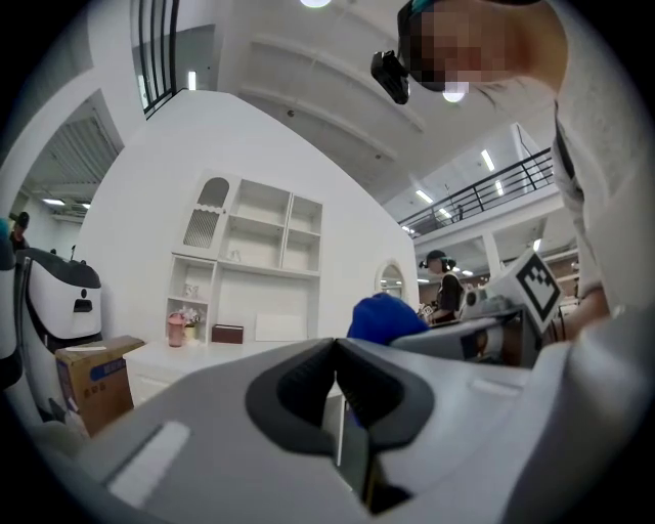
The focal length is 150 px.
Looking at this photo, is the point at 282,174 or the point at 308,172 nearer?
the point at 282,174

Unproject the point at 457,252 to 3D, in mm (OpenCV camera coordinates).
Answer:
(3605, -278, 3616)

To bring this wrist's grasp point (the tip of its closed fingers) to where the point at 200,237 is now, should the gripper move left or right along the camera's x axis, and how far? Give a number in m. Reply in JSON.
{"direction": "left", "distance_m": 0.817}

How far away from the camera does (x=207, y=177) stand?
2.741ft

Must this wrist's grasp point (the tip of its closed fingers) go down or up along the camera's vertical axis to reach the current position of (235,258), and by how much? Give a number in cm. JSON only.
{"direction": "up", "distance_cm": 7.7}

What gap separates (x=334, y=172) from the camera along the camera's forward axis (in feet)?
5.904

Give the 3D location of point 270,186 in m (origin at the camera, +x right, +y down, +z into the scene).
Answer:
(-0.478, -0.595, 1.088)

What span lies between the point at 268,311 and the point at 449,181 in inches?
237.11

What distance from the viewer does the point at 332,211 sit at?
5.308 ft

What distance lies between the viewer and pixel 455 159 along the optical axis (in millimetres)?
3526

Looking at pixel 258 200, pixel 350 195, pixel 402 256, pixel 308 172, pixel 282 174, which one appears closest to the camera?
pixel 258 200

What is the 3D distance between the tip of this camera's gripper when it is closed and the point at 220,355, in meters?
0.856

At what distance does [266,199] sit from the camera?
3.998 ft

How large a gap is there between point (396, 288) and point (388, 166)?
520.4 centimetres

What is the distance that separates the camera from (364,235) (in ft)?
5.842

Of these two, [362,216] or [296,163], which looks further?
[362,216]

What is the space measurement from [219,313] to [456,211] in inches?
214.49

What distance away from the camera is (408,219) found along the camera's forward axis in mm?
4770

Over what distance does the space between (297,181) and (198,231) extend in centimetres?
108.2

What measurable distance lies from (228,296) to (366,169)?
6006 mm

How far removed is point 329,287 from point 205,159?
5.468 feet

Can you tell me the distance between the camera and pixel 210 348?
64.6 cm

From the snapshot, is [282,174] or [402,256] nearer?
[282,174]

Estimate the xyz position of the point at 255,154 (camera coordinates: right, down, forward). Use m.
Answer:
(-0.793, -1.131, 1.303)

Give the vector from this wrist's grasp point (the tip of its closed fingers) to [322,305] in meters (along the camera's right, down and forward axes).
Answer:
(-0.069, 0.263, 0.972)

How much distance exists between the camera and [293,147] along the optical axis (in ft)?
5.157

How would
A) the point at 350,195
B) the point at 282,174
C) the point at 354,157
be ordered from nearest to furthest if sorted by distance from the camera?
the point at 282,174
the point at 350,195
the point at 354,157
